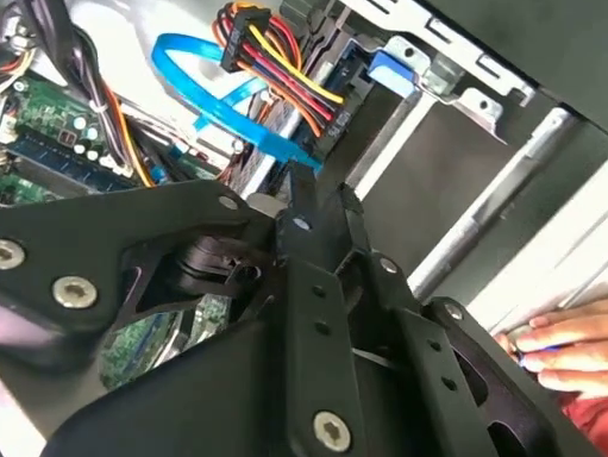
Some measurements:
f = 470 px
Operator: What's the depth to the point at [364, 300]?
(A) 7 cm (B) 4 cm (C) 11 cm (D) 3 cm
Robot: C
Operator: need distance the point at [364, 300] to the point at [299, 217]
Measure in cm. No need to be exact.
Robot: 3 cm
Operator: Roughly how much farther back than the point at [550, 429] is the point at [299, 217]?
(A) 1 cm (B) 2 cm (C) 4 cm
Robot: C
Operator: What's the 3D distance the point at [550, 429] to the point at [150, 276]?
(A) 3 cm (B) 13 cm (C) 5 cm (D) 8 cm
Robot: D
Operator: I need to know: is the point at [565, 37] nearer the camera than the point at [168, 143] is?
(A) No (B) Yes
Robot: B
